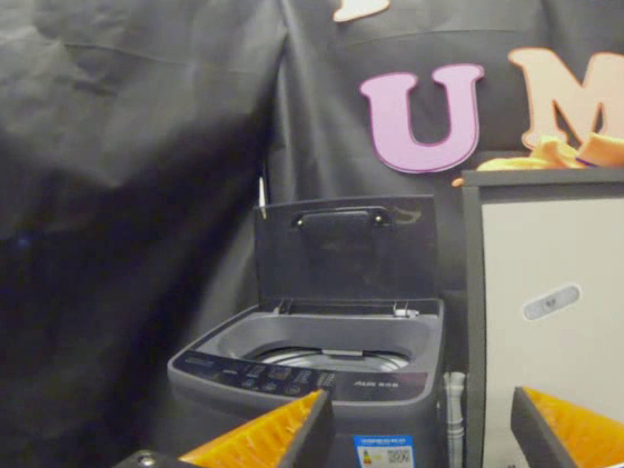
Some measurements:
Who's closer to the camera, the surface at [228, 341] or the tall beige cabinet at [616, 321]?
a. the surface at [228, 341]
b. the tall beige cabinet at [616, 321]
b.
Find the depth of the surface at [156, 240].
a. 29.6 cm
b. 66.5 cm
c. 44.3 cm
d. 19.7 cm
b.
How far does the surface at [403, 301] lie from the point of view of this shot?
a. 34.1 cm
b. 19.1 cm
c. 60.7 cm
c.
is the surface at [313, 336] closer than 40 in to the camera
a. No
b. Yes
b.
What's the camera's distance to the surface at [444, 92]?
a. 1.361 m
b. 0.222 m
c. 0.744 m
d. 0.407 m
c.
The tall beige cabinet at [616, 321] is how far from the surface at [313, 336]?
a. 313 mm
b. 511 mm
b.
